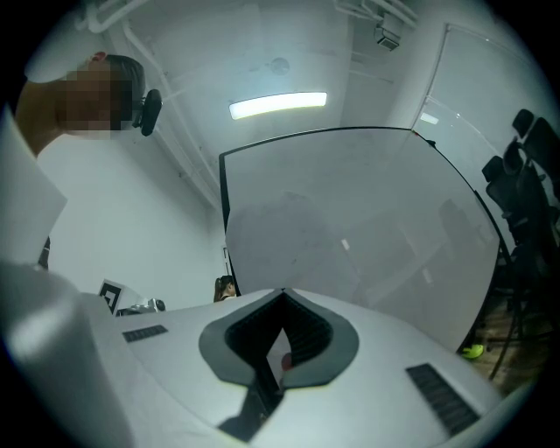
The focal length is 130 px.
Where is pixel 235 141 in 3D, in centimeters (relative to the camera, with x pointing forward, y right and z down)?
(200.1, -80.4, -142.4)

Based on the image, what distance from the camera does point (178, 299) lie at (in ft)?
4.01

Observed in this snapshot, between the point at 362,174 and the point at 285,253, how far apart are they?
1.067 ft

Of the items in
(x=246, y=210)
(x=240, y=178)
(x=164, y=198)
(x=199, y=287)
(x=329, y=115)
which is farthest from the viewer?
(x=329, y=115)

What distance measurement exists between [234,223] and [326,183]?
255 mm

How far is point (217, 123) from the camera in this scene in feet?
5.40

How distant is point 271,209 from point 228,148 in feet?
7.80

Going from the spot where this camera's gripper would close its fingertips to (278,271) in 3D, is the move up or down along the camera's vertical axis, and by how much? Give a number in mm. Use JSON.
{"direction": "down", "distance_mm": 36}

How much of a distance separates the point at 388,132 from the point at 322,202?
2.192 ft

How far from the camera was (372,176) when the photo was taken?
34.3cm

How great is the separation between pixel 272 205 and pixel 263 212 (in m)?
0.03

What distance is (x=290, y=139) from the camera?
463 mm

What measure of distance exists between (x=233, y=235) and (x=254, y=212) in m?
0.07

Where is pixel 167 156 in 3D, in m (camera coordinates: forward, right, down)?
(1.672, -1.941, -1.142)

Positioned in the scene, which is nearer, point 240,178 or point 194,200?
point 240,178

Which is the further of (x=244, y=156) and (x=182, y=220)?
(x=182, y=220)

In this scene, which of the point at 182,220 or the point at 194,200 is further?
the point at 194,200

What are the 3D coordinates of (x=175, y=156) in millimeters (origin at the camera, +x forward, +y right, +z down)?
(1540, -1608, -1016)

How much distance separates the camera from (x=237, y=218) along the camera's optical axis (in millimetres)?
283

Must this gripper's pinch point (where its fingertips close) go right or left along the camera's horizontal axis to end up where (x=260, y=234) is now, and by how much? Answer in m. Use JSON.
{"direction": "left", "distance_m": 0.039}

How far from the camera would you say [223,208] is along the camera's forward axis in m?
0.33

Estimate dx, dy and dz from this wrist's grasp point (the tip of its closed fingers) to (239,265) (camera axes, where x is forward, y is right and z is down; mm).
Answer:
(139, -77, 29)

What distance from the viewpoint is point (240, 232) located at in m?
0.27

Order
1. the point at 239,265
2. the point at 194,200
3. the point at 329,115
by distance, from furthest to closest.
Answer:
the point at 194,200 → the point at 329,115 → the point at 239,265

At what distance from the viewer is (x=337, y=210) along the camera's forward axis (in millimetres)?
291

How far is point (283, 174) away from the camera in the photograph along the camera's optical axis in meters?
0.36

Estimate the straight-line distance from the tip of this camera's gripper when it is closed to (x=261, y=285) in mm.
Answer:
138
